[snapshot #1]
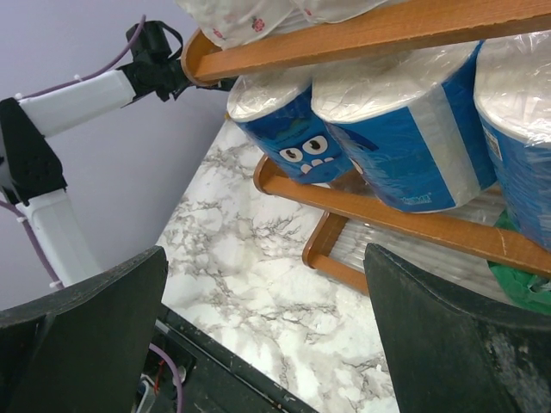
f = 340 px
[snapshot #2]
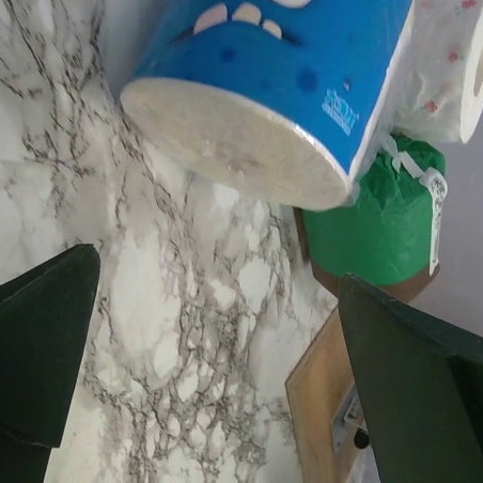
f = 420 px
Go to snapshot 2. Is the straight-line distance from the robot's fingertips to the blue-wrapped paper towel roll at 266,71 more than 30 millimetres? yes
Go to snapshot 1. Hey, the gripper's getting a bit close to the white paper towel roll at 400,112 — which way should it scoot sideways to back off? left
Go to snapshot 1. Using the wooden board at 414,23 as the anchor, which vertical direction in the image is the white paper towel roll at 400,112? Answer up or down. down
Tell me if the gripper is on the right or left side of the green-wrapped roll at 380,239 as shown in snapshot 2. left
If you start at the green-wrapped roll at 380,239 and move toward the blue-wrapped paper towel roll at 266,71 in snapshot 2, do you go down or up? up
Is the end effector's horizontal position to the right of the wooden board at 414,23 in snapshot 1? no
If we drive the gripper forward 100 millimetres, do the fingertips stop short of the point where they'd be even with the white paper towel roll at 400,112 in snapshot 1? no
